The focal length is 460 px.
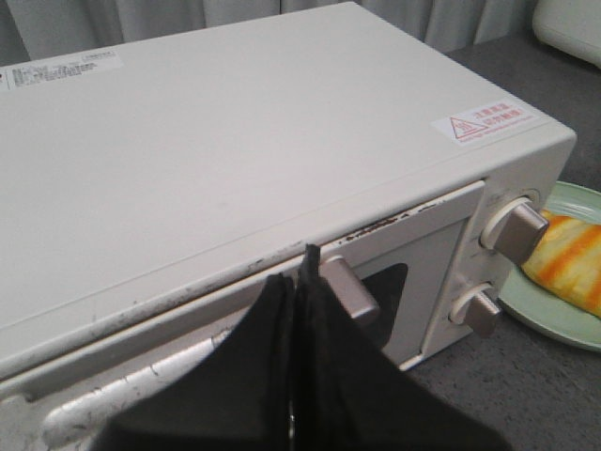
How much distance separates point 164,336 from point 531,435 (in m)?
0.29

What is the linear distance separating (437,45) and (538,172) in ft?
1.83

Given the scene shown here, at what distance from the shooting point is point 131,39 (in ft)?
1.59

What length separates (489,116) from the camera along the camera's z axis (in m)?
0.24

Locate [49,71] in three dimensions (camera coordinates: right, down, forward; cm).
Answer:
(-14.8, -7.8, 27.2)

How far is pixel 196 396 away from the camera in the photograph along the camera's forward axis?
2.51 inches

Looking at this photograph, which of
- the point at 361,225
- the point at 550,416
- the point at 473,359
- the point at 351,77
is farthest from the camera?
the point at 473,359

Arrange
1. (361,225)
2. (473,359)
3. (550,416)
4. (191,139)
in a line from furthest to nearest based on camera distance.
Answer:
(473,359), (550,416), (191,139), (361,225)

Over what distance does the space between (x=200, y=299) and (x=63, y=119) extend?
0.14 metres

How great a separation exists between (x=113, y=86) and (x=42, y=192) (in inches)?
3.58

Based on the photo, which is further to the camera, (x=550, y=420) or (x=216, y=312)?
(x=550, y=420)

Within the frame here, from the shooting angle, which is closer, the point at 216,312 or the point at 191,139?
the point at 216,312

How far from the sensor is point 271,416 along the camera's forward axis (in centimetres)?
6.0

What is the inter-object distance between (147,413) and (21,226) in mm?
150

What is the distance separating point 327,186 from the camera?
198 mm

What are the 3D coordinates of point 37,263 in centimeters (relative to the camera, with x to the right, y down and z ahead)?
(-9.4, 2.1, 16.5)

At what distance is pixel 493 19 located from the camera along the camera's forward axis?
2.503ft

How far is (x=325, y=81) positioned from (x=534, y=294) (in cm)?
27.7

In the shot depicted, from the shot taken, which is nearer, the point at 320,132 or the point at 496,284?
the point at 320,132

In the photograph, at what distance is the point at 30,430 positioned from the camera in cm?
13.9

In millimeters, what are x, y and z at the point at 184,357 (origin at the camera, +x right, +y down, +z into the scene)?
(-39, 52, 156)

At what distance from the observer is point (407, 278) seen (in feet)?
0.81

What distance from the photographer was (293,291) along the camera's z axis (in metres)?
0.12
